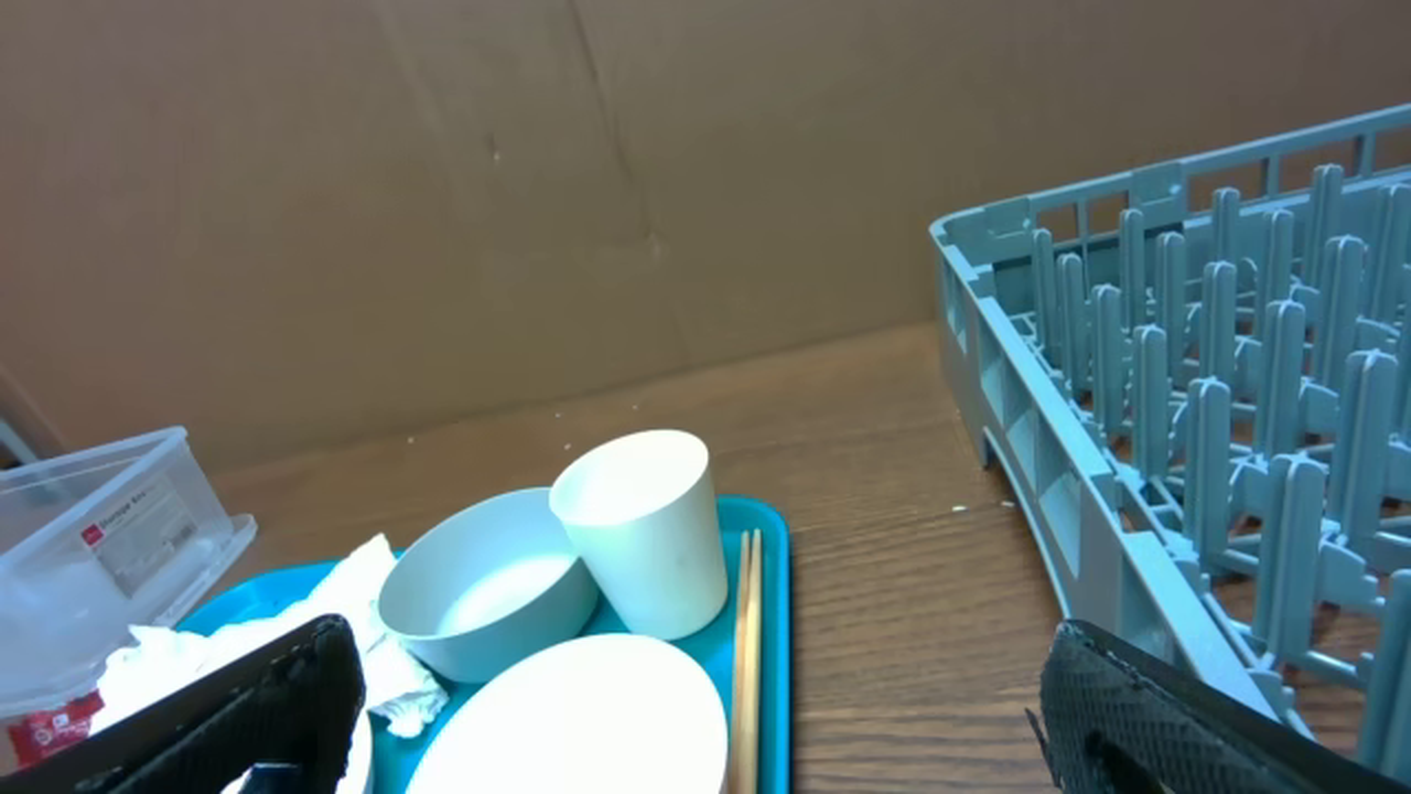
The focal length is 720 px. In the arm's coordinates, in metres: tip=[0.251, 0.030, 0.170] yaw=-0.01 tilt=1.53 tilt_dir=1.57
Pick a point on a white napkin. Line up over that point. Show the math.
White napkin: pixel (173, 658)
Where the gripper would land: below the picture
Error right in the picture ≈ -0.358 m
Error up in the picture ≈ 0.223 m
Picture right, in the arm's axes = (cos(yaw), sin(yaw)) = (cos(-0.01), sin(-0.01)) = (1.000, -0.010)
Picture up, in the arm's axes = (-sin(yaw), cos(yaw)) = (0.010, 1.000)
Move = error right × picture right + error up × picture up = -0.358 × (1.000, -0.010) + 0.223 × (0.010, 1.000) = (-0.356, 0.227) m
New position = tip + move = (0.251, 0.030) + (-0.356, 0.227) = (-0.105, 0.257) m
Length of the move = √((-0.356)² + 0.227²) = 0.422 m
Lined up before moving (within 0.02 m)? 0.422 ≥ 0.02, so no
